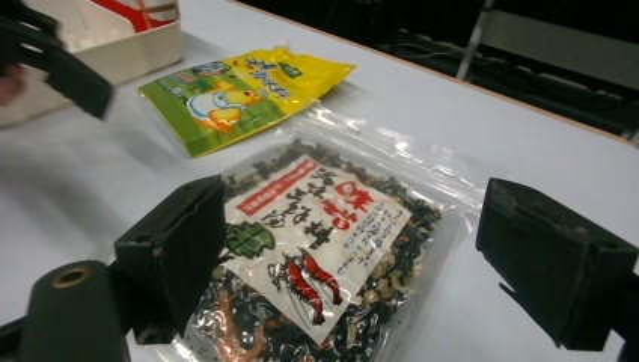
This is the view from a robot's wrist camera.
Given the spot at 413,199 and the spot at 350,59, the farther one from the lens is the spot at 350,59.
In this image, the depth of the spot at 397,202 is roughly 0.24 m.
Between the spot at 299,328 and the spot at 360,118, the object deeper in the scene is the spot at 360,118.
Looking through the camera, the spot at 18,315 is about 0.19 m away.
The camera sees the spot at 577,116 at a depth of 1.56 m.
